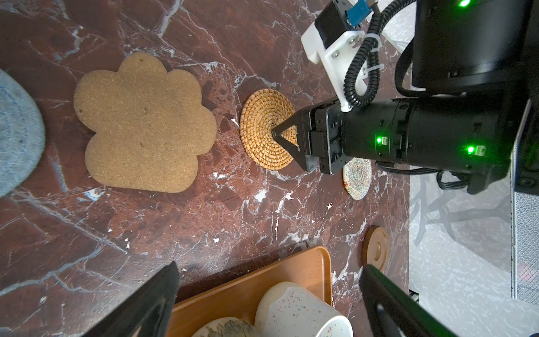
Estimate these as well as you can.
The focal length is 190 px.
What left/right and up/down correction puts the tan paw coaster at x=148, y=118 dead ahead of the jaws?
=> 112 millimetres to the left, then 46 millimetres up.
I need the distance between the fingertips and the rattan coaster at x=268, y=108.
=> 212 millimetres.
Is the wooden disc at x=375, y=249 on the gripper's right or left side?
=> Right.
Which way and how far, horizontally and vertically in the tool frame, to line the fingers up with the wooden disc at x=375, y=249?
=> 252 millimetres to the right, then 270 millimetres down.
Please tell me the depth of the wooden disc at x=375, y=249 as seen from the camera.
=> 442 millimetres.
